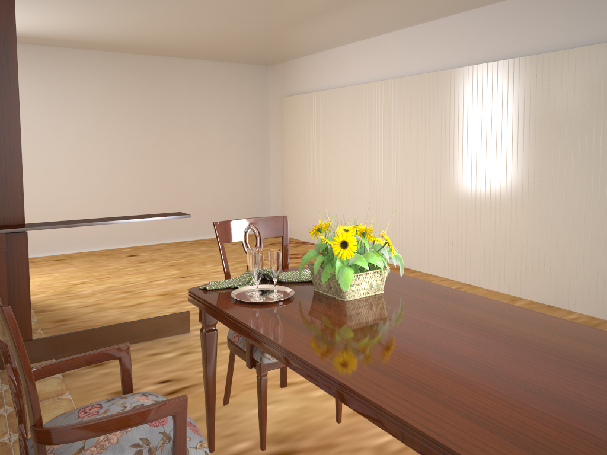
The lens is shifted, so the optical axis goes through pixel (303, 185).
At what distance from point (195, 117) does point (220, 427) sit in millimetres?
5309

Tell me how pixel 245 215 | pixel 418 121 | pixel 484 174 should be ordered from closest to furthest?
1. pixel 484 174
2. pixel 418 121
3. pixel 245 215

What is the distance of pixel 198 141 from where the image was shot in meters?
7.16

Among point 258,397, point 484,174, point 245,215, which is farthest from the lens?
point 245,215

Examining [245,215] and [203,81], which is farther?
[245,215]

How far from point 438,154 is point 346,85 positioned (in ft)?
5.62

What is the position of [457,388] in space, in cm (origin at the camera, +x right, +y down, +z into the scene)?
(30, 39, 102)

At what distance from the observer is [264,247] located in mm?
6549

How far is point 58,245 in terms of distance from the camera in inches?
247

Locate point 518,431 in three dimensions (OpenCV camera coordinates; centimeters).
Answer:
(35, 40, 86)

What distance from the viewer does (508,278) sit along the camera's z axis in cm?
438

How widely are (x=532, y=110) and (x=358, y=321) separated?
3318mm

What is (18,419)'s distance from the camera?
43.6 inches

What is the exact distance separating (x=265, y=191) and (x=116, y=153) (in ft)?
7.24

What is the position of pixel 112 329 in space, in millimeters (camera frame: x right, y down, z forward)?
(-1184, 896, 3255)

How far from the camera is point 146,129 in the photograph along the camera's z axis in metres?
6.77

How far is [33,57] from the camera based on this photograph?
6022 mm

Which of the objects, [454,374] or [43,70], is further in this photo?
[43,70]

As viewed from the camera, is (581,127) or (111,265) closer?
(581,127)

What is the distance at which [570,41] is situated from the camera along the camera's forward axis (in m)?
3.92

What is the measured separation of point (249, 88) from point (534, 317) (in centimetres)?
650

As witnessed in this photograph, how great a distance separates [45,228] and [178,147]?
4.12 metres

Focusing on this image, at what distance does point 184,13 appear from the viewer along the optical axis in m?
4.69
